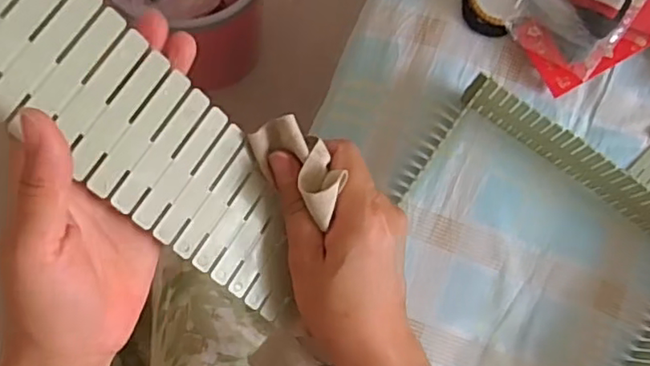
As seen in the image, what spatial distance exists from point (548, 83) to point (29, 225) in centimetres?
54.2

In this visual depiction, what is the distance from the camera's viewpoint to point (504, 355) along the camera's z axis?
578 mm

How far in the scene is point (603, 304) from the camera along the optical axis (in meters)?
0.59

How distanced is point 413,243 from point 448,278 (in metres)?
0.05

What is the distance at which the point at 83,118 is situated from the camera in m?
0.27

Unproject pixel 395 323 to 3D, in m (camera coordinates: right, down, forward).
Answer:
(0.039, 0.077, 0.315)

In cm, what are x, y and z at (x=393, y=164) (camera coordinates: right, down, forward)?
(7.3, -1.6, 62.0)

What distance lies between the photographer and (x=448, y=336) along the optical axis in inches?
22.73

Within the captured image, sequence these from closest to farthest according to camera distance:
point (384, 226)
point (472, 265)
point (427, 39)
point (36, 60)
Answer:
point (36, 60)
point (384, 226)
point (472, 265)
point (427, 39)

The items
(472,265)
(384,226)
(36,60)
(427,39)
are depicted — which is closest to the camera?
(36,60)

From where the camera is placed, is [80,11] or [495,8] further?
[495,8]

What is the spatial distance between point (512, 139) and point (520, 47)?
0.10 meters

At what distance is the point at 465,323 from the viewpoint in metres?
0.58

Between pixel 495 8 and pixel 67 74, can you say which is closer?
pixel 67 74

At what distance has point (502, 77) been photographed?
2.102 feet

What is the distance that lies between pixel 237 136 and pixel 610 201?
1.504 ft

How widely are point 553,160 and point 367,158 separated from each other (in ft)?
0.64

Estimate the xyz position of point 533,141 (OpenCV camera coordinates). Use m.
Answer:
(0.217, -0.040, 0.618)

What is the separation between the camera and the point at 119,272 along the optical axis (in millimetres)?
285

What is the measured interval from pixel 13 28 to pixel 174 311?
13.36 inches

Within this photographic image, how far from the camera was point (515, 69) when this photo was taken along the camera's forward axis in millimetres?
647

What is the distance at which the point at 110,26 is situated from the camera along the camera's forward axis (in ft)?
0.90

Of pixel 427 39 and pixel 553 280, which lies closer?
pixel 553 280
